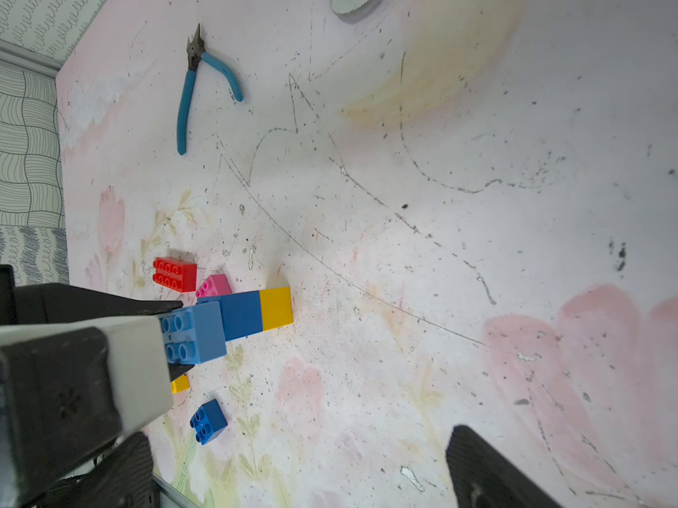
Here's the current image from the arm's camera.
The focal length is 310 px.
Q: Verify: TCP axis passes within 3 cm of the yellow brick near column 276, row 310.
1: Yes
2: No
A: 2
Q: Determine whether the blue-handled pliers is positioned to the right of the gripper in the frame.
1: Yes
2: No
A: 2
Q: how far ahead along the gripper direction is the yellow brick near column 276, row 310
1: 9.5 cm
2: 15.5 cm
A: 2
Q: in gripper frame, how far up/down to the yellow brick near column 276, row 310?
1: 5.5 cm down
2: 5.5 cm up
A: 1
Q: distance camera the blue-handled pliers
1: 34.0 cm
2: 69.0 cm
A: 1
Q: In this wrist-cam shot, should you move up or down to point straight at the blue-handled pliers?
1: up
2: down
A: 1
